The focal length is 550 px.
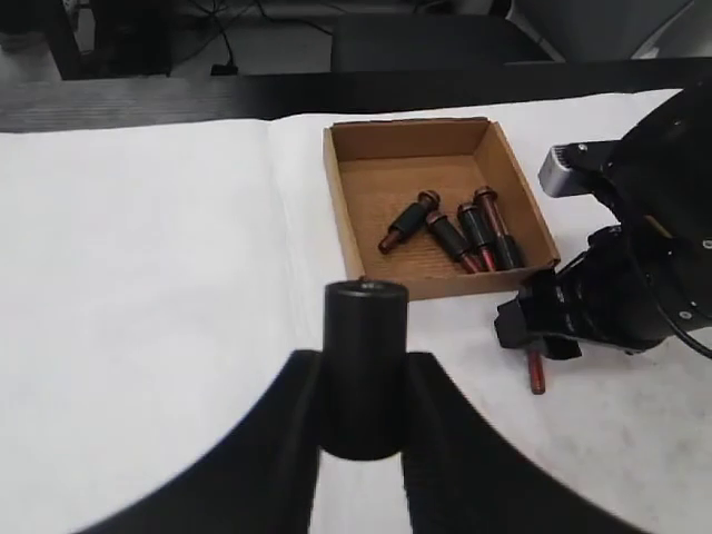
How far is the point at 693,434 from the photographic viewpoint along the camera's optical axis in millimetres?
380

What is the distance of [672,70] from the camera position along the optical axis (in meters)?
0.64

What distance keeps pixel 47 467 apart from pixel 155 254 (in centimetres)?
15.4

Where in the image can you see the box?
[347, 206]

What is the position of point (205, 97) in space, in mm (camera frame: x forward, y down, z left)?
(520, -138, 143)

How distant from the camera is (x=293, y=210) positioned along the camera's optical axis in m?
0.45

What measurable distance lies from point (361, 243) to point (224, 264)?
0.11 meters

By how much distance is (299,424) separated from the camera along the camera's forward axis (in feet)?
0.28

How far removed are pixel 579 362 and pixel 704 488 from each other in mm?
106

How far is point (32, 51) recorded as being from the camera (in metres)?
1.60

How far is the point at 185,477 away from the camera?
0.231 feet

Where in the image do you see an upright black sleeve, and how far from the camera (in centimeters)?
[366,334], 10.9 centimeters

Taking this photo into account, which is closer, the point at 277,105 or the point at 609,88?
the point at 277,105

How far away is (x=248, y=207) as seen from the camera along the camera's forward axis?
1.465 feet

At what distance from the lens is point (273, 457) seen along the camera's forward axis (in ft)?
0.25

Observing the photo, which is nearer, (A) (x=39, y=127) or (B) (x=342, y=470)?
(B) (x=342, y=470)

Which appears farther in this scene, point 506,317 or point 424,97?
point 424,97

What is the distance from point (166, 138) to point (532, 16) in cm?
96.8

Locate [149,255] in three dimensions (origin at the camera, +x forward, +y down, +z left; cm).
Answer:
(40.9, 0.9, 15.4)
